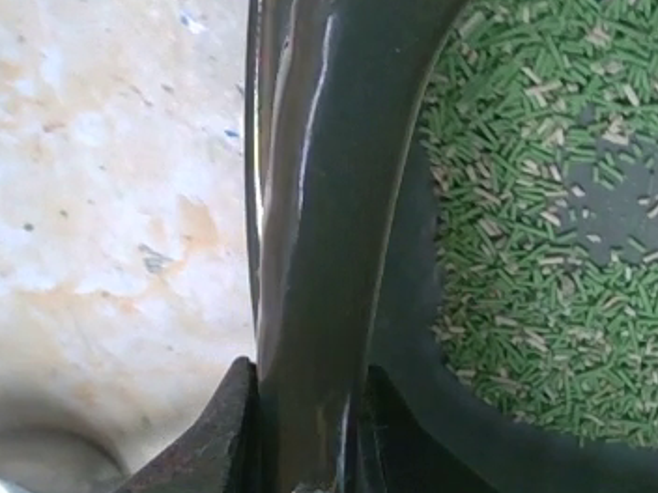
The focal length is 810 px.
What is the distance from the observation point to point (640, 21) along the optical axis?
0.181 m

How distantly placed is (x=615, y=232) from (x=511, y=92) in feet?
0.158

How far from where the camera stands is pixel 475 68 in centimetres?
20.1

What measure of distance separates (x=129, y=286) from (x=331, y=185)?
202 millimetres

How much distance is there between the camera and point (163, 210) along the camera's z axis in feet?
0.866

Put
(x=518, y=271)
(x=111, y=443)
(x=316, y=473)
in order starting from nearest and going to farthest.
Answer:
(x=316, y=473)
(x=518, y=271)
(x=111, y=443)

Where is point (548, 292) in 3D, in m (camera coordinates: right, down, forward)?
(0.063, 0.013, 0.230)

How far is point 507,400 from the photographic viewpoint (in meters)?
0.258

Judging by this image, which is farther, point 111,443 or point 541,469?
point 111,443

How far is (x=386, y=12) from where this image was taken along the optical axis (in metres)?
0.092

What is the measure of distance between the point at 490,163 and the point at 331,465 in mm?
117

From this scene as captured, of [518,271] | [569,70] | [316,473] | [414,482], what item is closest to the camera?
[414,482]

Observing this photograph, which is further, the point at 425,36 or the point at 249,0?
the point at 249,0

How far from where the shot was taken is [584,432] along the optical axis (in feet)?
0.835

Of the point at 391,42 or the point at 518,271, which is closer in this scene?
the point at 391,42

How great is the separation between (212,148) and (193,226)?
0.031 m

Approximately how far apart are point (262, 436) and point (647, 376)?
16.6 centimetres

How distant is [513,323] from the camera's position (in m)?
0.241

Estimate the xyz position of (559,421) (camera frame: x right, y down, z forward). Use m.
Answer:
(0.074, 0.056, 0.255)

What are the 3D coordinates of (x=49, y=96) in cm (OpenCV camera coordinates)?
(-8.6, -4.6, 25.2)

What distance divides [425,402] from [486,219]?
2.93 inches

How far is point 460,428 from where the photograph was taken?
0.268 meters

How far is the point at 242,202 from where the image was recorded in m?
0.253
